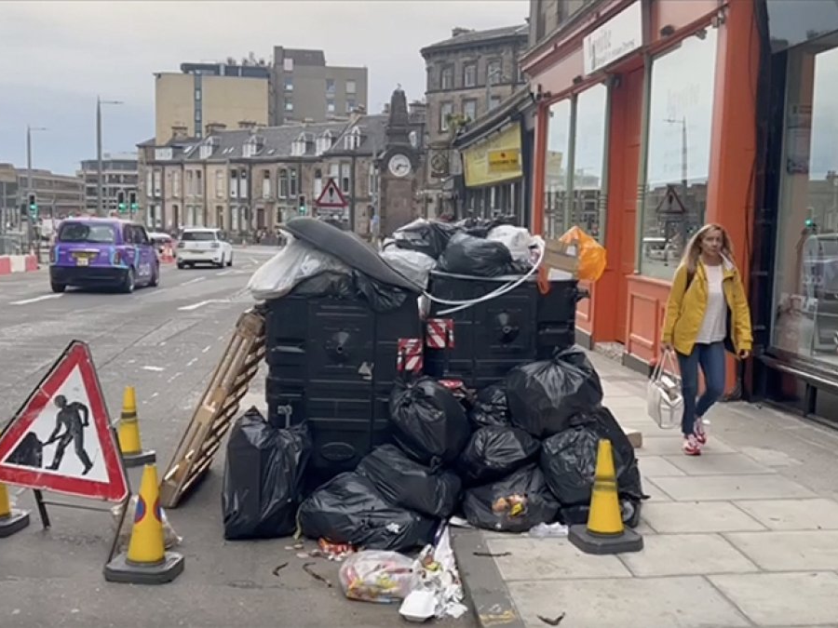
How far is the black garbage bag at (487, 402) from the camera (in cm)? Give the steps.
Edge pixels: (498, 382), (497, 425)
Actual span ≈ 25.3 cm
Span in pixels = √((498 − 497)² + (425 − 382)²) = 43 px
Focal length ≈ 970 px
Distance = focal length × actual span / span in pixels = 970 × 25.3 / 43 = 570.7 cm
